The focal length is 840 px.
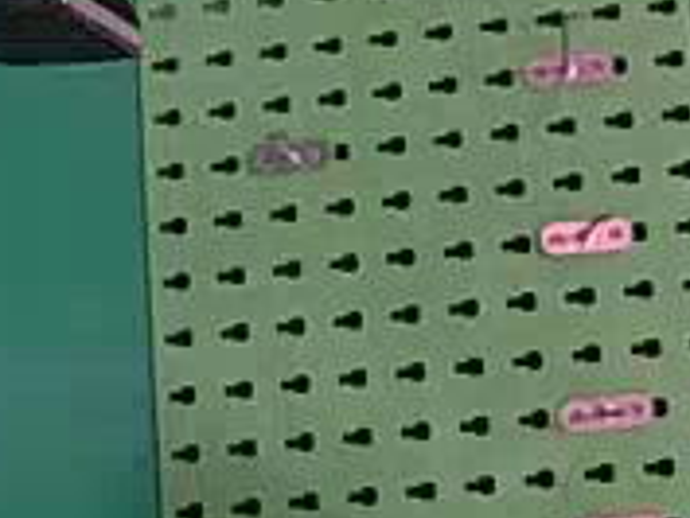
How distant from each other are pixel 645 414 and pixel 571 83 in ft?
0.958

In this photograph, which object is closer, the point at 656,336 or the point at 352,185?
the point at 656,336

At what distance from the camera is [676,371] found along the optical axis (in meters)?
0.654

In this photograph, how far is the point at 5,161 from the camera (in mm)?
606

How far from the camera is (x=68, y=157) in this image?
68.2cm

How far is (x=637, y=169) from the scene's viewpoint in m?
0.696

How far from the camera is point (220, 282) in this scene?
77.2 centimetres

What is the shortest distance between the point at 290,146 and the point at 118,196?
0.146 m

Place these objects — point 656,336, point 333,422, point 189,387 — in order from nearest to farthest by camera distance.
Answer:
point 656,336 < point 333,422 < point 189,387

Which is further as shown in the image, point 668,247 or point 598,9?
point 598,9

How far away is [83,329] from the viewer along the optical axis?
66.6 centimetres

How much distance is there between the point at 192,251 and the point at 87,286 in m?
0.116

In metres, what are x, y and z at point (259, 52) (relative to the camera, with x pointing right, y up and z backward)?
(-0.071, 0.182, -0.792)

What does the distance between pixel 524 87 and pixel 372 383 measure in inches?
11.32

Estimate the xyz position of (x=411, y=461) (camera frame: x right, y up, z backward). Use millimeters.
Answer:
(56, -169, -695)

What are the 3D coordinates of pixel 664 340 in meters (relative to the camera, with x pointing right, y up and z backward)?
(0.263, -0.067, -0.660)

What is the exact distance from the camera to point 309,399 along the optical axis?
72.5 cm

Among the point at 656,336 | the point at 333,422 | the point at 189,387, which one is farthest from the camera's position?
the point at 189,387

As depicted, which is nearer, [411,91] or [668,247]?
[668,247]

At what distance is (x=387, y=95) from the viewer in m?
0.785

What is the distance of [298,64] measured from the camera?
30.75 inches

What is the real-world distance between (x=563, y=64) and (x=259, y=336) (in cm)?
35.1

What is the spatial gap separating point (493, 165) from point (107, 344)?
34.1 cm
